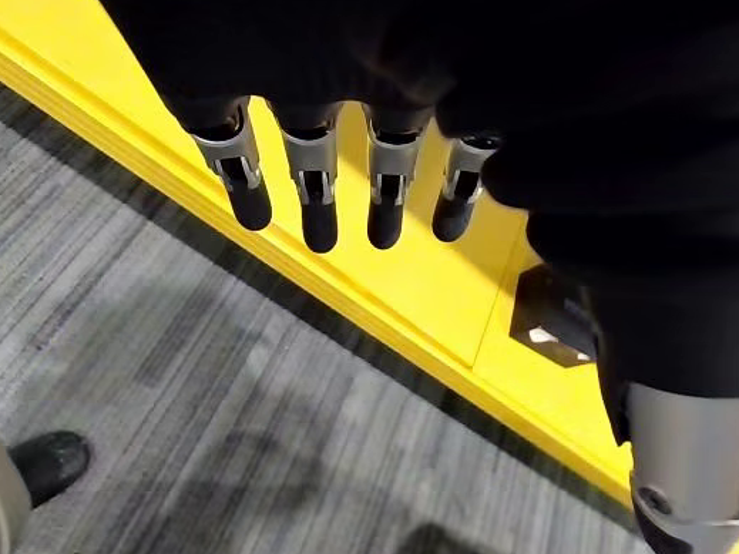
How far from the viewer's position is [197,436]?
1.816 ft

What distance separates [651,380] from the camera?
74 mm

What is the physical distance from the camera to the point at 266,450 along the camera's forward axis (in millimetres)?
581

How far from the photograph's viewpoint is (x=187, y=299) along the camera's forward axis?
60.3 cm

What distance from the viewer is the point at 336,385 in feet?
2.141

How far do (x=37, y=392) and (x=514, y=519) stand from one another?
2.350 ft

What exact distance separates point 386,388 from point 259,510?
24.6 cm

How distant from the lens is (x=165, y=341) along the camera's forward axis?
0.575 meters

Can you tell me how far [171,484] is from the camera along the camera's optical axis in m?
0.526

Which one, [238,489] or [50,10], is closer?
[50,10]

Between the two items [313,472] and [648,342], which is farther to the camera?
[313,472]

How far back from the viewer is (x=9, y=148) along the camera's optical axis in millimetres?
572

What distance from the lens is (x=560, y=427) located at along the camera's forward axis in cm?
53.0

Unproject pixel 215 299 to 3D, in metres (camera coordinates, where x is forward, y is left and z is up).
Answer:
(0.619, 0.213, -0.033)

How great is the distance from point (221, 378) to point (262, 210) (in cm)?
47.6

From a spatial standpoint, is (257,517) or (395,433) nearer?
(257,517)

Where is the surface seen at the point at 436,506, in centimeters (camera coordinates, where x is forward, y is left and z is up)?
(65.4, -10.5, -36.1)

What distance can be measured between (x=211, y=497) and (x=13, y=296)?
0.326m

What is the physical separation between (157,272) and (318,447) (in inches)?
12.75

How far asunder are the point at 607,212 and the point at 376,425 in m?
0.645

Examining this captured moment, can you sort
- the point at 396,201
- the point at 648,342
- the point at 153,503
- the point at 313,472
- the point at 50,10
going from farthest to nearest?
the point at 313,472 > the point at 153,503 > the point at 50,10 > the point at 396,201 > the point at 648,342

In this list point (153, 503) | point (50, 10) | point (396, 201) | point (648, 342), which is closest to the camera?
point (648, 342)

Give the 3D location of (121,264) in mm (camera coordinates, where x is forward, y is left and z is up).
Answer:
(584, 317, 15)
